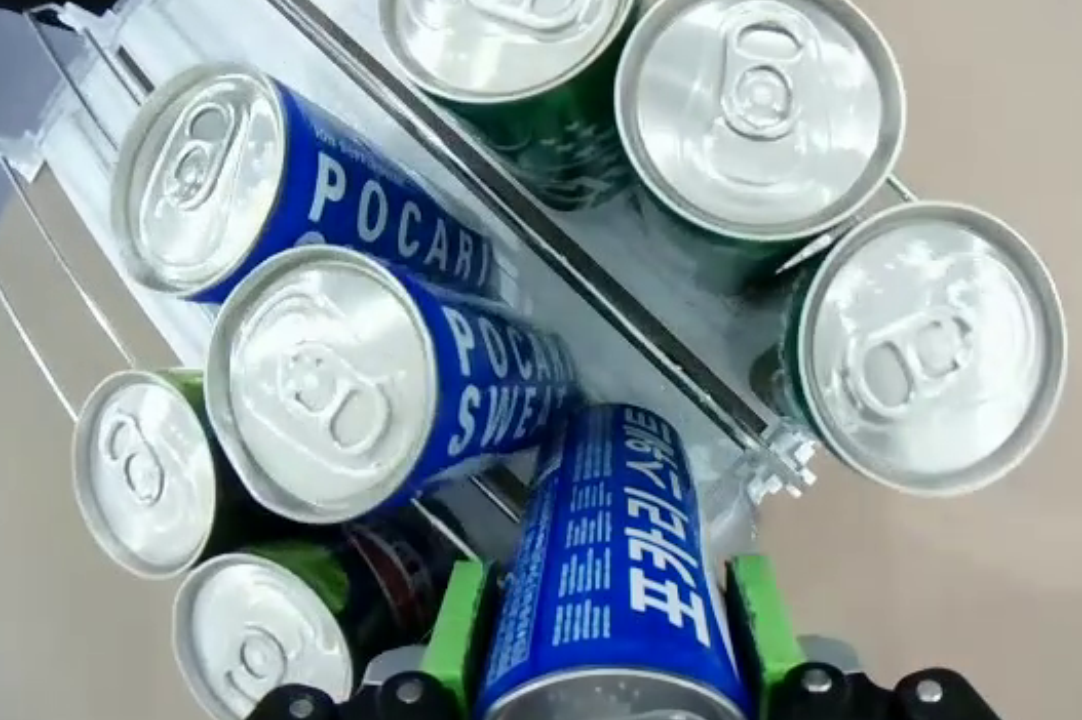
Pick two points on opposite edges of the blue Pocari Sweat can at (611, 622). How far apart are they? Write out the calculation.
True size ≈ 4.2 cm
Edges: (495, 622), (729, 622)
Size in the image = 729 - 495 = 234 px
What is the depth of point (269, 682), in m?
0.152
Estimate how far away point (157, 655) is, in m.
0.293
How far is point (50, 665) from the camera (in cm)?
30.2
